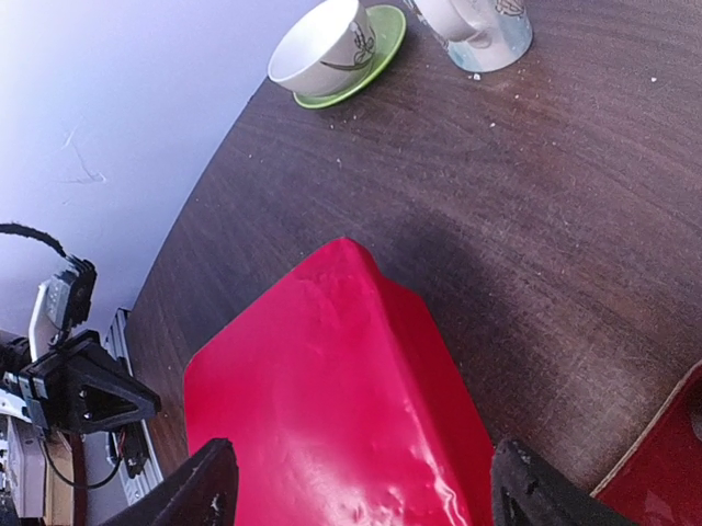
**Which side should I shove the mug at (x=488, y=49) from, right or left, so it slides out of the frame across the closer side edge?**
left

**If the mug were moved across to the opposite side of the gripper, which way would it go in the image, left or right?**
left

